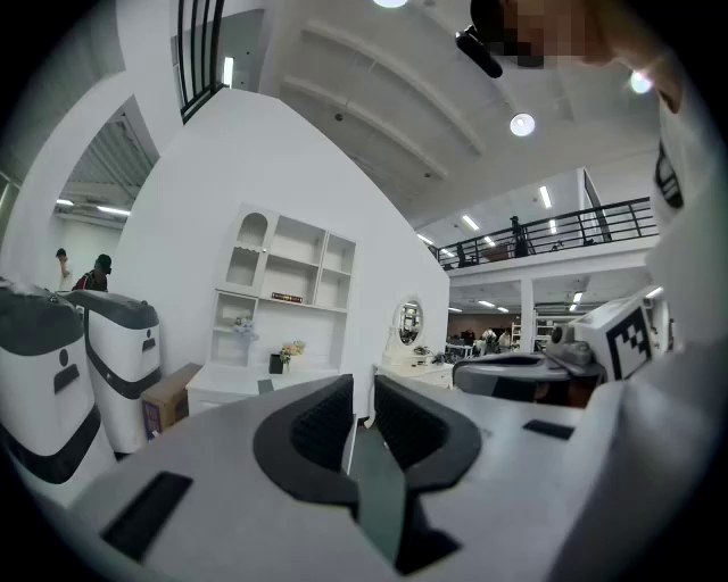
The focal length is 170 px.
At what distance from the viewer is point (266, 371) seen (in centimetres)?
107.6

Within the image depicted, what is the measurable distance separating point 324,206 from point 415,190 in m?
4.970

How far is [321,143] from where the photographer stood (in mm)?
1660

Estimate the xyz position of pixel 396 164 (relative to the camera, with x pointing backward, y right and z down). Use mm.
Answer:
(-4451, 993, -3875)

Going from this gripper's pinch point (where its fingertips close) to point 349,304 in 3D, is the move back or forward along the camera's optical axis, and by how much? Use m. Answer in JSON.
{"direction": "forward", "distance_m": 1.348}

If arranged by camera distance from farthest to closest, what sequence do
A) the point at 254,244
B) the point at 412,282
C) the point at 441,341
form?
the point at 441,341 → the point at 412,282 → the point at 254,244

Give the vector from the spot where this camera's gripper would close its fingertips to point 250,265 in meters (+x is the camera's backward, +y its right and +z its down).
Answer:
(-0.962, -0.795, -0.241)

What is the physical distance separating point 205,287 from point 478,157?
6965mm

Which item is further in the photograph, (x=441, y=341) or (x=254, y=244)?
(x=441, y=341)

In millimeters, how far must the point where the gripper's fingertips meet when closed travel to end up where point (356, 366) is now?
1779

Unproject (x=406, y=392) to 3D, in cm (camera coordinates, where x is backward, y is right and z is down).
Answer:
(-8.3, 2.3, 5.4)

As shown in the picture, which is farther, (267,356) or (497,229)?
(497,229)

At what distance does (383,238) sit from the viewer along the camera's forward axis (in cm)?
202.5

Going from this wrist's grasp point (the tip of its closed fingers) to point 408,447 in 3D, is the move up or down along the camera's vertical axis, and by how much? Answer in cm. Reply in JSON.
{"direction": "down", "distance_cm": 2.5}

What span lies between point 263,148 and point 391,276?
2.023 meters

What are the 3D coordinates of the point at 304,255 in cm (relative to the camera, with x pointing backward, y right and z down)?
(-151.7, -54.5, -34.2)

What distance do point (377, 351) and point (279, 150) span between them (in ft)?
8.028

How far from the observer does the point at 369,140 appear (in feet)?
12.634

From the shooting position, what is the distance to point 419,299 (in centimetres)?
222.1

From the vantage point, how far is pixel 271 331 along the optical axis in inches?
52.36

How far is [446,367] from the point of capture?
6.272 ft

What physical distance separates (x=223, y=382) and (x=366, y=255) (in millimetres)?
1671

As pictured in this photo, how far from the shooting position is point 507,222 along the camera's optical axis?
400.7 centimetres

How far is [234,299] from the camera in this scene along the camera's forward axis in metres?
1.193

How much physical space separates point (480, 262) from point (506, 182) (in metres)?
2.390

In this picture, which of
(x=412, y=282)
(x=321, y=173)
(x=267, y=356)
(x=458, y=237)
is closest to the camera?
(x=267, y=356)

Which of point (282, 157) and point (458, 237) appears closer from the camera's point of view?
point (282, 157)
